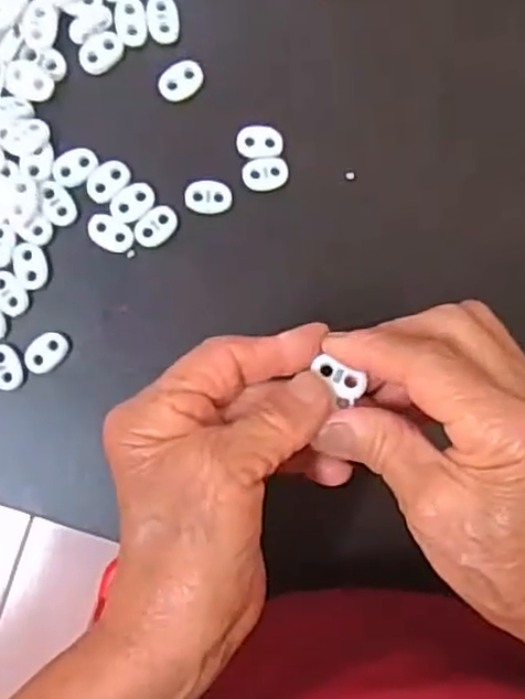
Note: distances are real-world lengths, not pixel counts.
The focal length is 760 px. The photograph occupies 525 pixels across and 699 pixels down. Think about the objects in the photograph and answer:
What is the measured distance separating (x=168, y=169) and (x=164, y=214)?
0.073 feet

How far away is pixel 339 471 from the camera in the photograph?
307mm

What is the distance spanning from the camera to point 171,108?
38.9cm

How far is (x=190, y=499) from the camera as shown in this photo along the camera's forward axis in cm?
24.2

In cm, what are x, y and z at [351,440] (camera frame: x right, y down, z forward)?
(3.3, 3.4, 27.7)

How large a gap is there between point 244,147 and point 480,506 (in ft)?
0.737

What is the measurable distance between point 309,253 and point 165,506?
0.189 metres

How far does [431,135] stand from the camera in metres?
0.401

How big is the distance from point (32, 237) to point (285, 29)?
0.536 ft

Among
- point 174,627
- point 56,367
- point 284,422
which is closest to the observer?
point 174,627

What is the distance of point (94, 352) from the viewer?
1.267 ft

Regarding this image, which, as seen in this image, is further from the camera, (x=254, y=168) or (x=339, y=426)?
(x=254, y=168)

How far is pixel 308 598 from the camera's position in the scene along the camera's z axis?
0.339 metres

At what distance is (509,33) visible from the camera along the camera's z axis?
39.8cm

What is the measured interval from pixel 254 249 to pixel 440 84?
129 millimetres

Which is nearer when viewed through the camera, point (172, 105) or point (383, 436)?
point (383, 436)

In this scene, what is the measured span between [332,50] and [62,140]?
142 mm

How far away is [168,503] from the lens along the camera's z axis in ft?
0.800

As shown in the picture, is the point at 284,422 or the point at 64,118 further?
the point at 64,118

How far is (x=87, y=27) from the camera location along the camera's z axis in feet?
1.262

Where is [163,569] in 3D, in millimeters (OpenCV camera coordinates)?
(-31, 70, 237)

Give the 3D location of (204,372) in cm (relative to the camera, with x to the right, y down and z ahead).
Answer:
(-2.0, 0.8, 26.9)

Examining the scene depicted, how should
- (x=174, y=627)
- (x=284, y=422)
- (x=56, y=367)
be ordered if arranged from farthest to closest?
(x=56, y=367) > (x=284, y=422) > (x=174, y=627)
